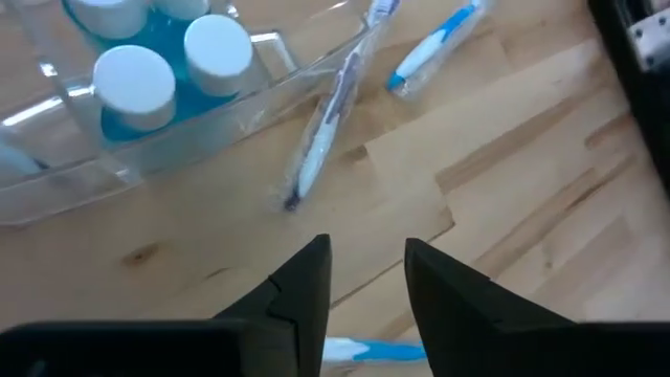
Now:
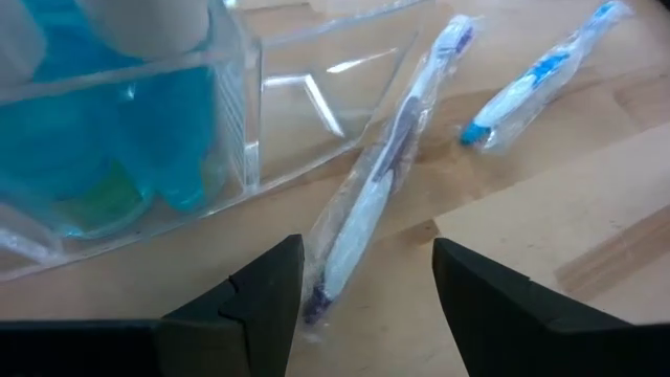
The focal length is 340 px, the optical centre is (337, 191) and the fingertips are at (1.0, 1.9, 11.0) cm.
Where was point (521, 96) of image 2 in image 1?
[432, 49]
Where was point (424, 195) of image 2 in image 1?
[358, 128]
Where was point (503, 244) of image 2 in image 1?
[407, 158]
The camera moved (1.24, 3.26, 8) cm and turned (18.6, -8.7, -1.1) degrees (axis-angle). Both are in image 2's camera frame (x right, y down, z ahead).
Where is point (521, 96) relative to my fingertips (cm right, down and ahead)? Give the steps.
Same point in image 1: (432, 49)
Lens distortion: small
With the camera's turn undone = (432, 49) rotated by (-18.6, 8.7, 1.1) degrees = (483, 165)
Shift in y = 165 - 96 = 69 px
Pixels from centre = 165 - 191 = -26 px
Depth = (focal length · move down - pixels from centre · move ahead) / shift = (340 · 3.26 - (-26) · 8) / 69 = (1108.4 - (-208)) / 69 = 1316.4 / 69 = 19.1 cm
Right of the camera = (x - centre x) · depth / focal length = (521 - 337) · 19.1 / 340 = 10.3 cm
Down from the camera = (y - centre y) · depth / focal length = (96 - 191) · 19.1 / 340 = -5.3 cm
From the fingertips = (right, down, depth) - fingertips = (10.3, -5.3, 19.1) - (1.0, 1.9, 11.0) = (9.3, -7.2, 8.1) cm
Between the fingers? no
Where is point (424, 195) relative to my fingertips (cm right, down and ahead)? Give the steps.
Same point in image 1: (358, 128)
Lens distortion: small
With the camera's turn undone = (358, 128) rotated by (-18.6, 8.7, 1.1) degrees = (411, 240)
Shift in y = 240 - 195 = 45 px
Pixels from centre = 240 - 191 = 49 px
Depth = (focal length · move down - pixels from centre · move ahead) / shift = (340 · 3.26 - 49 · 8) / 45 = (1108.4 - 392) / 45 = 716.4 / 45 = 15.9 cm
Right of the camera = (x - centre x) · depth / focal length = (424 - 337) · 15.9 / 340 = 4.1 cm
Down from the camera = (y - centre y) · depth / focal length = (195 - 191) · 15.9 / 340 = 0.2 cm
From the fingertips = (right, down, depth) - fingertips = (4.1, 0.2, 15.9) - (1.0, 1.9, 11.0) = (3.1, -1.7, 4.9) cm
Between the fingers? no
